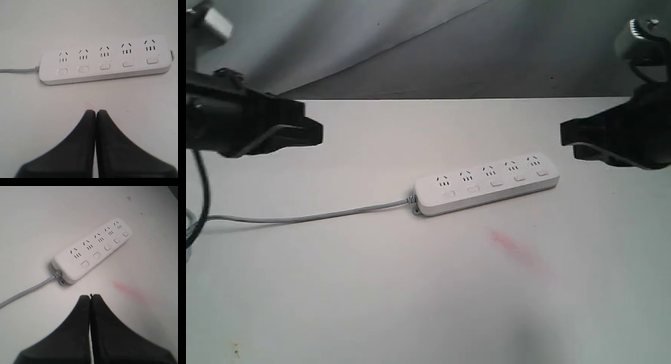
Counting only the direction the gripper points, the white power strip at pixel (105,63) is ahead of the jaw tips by 0.214 m.
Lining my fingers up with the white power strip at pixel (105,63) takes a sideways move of 0.021 m to the right.
